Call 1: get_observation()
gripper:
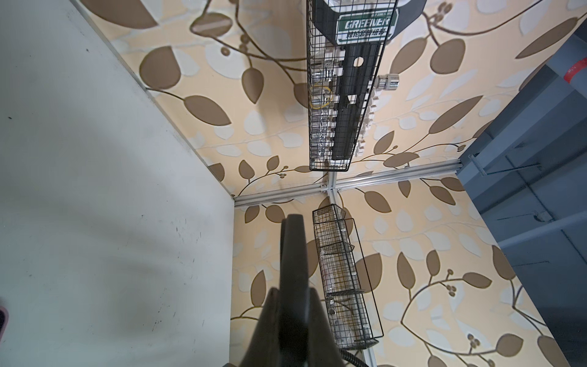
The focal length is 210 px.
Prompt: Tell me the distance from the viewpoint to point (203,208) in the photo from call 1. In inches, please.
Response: 23 in.

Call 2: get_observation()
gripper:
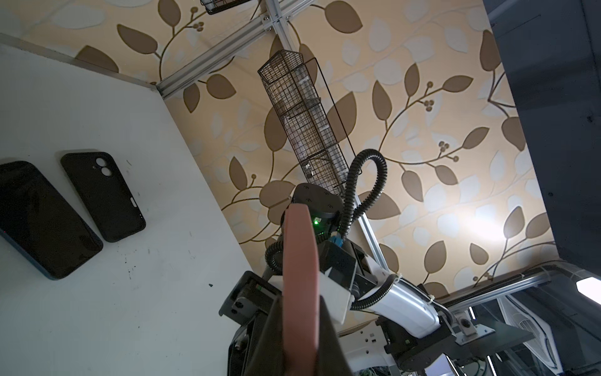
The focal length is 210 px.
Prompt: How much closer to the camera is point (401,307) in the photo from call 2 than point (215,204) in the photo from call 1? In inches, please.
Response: 12 in.

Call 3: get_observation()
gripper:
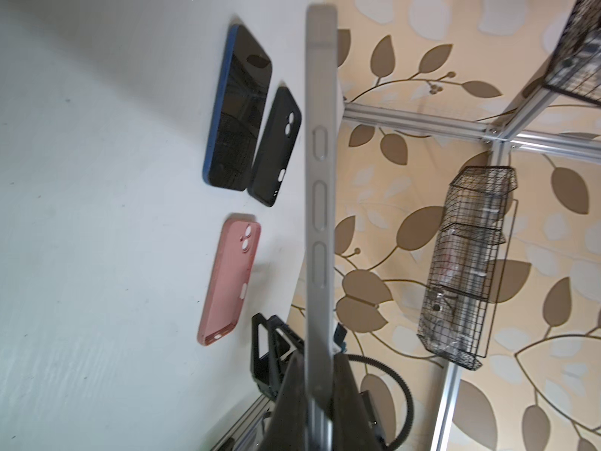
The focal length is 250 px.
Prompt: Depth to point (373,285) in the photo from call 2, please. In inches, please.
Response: 12 in.

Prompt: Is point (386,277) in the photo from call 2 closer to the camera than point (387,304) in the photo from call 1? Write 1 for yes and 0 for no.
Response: 1

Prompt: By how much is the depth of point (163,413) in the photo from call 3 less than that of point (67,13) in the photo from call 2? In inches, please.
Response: 3 in.

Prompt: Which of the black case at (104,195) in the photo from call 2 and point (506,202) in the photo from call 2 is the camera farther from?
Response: Point (506,202) in the photo from call 2.

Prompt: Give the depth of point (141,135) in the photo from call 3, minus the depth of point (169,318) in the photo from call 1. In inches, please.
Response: -7 in.

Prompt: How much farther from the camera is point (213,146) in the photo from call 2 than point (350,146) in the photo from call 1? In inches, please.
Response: 12 in.

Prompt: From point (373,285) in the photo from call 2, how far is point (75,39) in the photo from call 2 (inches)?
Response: 27 in.

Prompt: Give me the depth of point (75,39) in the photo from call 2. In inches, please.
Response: 16 in.

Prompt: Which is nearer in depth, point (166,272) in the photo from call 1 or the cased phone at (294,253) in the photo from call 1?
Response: The cased phone at (294,253) in the photo from call 1.

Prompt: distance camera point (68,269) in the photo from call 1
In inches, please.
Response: 9 in.

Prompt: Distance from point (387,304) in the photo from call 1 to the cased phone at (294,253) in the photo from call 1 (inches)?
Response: 29 in.

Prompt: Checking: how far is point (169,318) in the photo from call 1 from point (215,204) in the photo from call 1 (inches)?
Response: 13 in.

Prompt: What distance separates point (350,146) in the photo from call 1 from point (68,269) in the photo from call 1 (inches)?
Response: 18 in.

